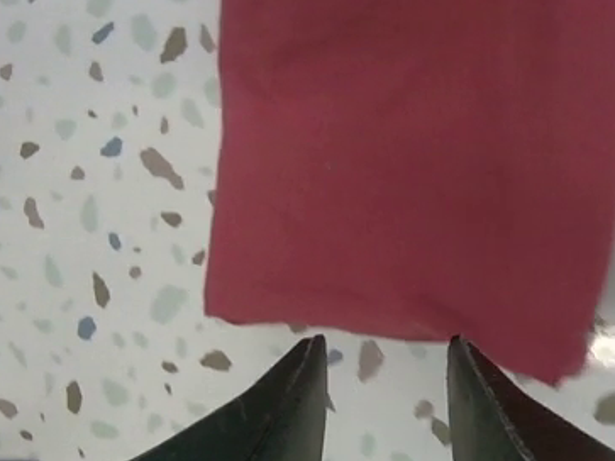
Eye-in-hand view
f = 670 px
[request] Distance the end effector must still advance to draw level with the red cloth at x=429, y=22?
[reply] 15.0 centimeters
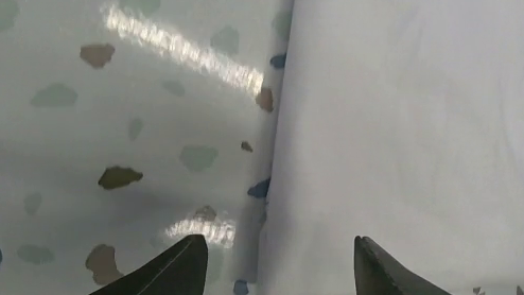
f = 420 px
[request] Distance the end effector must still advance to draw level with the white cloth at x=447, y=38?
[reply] 11.8 centimeters
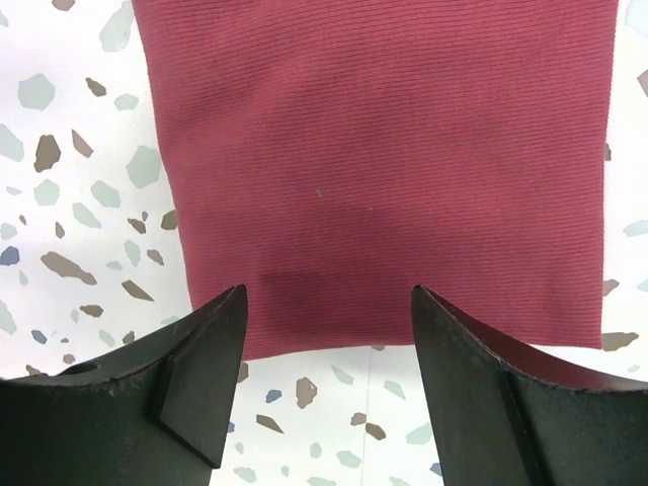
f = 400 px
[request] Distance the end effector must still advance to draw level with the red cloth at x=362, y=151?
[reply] 4.5 centimeters
